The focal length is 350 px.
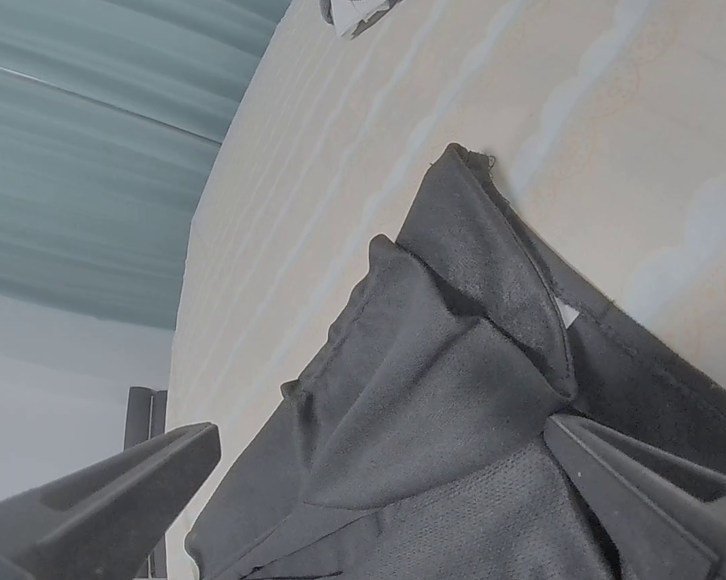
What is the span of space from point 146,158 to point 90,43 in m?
0.576

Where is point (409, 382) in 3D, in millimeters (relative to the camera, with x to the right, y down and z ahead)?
(20, 41, 153)

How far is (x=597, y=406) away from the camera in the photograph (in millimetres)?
96

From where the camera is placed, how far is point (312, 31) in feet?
1.650

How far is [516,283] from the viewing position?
128 millimetres

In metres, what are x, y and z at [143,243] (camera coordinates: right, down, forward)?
(-1.234, -0.240, 1.785)

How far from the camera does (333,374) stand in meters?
0.219

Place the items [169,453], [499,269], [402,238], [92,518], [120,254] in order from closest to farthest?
1. [92,518]
2. [169,453]
3. [499,269]
4. [402,238]
5. [120,254]

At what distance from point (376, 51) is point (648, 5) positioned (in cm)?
23.9

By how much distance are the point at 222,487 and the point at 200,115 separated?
1499mm

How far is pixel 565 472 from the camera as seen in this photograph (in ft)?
0.305

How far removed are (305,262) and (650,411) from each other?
0.268m

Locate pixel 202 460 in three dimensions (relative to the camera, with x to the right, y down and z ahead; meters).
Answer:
(-0.042, 0.046, 0.085)

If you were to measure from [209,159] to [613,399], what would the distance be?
1.769m

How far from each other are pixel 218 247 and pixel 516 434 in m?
0.691

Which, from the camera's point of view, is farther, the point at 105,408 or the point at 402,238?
the point at 105,408

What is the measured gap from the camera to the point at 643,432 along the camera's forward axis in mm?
82

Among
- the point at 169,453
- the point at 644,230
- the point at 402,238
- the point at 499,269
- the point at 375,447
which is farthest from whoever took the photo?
the point at 402,238

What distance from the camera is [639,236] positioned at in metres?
0.095

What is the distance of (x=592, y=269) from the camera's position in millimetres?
109

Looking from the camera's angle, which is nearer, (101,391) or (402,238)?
(402,238)

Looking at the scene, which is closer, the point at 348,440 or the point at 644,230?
the point at 644,230

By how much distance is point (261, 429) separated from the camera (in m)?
0.306
